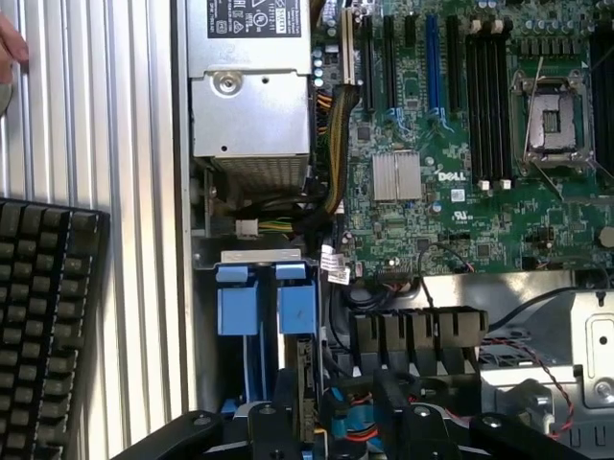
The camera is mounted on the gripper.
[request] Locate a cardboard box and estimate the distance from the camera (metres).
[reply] cardboard box not visible
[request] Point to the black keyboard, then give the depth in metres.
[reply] (43,326), 0.32 m
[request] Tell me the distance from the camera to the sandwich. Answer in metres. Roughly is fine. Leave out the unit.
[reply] not visible
